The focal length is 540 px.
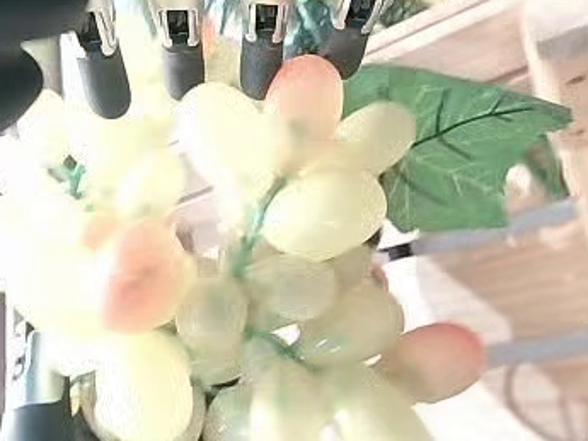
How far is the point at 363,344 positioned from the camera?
13.9 centimetres

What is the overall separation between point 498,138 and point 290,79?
9.5 centimetres

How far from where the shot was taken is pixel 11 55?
56mm

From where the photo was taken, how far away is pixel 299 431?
5.95 inches

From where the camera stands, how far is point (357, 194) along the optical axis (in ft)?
0.422

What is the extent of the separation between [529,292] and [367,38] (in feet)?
0.815

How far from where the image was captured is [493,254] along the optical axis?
356 millimetres

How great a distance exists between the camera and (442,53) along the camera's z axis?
26.0 cm

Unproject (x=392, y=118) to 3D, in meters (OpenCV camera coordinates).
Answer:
(0.028, -0.030, 0.161)

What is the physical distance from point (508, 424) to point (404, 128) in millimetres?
240

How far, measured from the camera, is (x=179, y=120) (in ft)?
0.449

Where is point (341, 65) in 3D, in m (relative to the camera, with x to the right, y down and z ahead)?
(0.013, -0.043, 0.153)

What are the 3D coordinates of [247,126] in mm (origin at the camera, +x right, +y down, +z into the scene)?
(-11, -23, 131)

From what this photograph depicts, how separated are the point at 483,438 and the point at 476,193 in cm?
19.5

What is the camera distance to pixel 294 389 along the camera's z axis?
0.151 meters

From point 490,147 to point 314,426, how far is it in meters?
0.115

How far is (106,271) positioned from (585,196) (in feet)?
0.961

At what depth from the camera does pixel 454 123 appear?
19.8 cm
